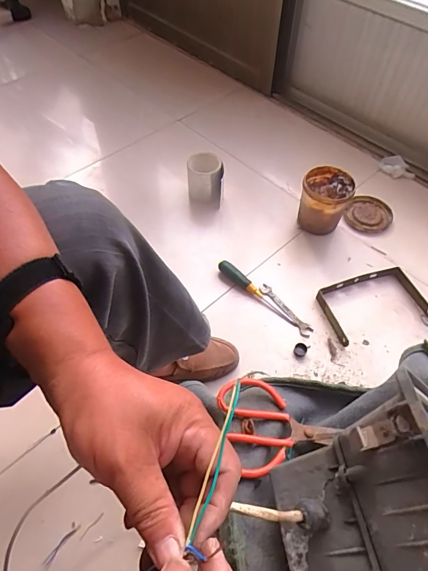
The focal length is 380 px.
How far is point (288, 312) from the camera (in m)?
0.86
